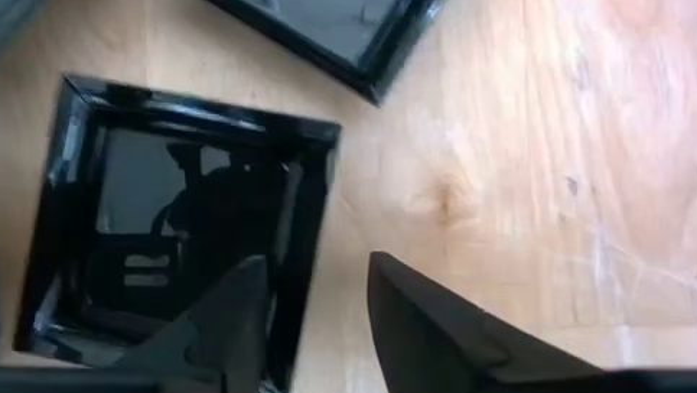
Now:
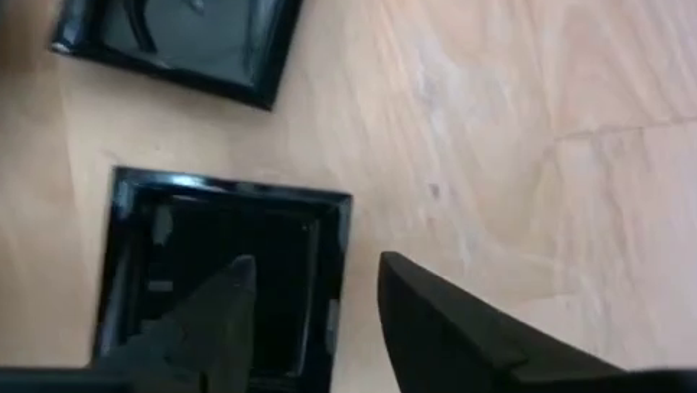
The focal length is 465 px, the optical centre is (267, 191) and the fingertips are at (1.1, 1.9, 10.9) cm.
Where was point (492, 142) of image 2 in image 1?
[649, 137]
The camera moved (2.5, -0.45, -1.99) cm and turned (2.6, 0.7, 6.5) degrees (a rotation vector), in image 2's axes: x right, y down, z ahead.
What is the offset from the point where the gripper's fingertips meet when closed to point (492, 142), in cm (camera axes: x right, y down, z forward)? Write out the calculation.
Match in image 1: (649, 137)
Lens distortion: small
Corrected for the turn = (649, 137) rotated by (-2.6, -0.7, -6.5) degrees = (630, 117)
Parallax in x = 630 - 492 = 138 px
Pixels from centre = 630 - 267 = 363 px
Depth = (focal length * move right - pixels from centre * move ahead) / parallax = (465 * 2.5 - 363 * (-1.99)) / 138 = (1162.5 - (-722.37)) / 138 = 1884.87 / 138 = 13.7 cm
Right of the camera = (x - centre x) * depth / focal length = (492 - 267) * 13.7 / 465 = 6.6 cm
Down from the camera = (y - centre y) * depth / focal length = (142 - 191) * 13.7 / 465 = -1.4 cm
Offset = (right, down, depth) - fingertips = (6.6, -1.4, 13.7) - (1.1, 1.9, 10.9) = (5.5, -3.3, 2.8) cm
Between the fingers? no
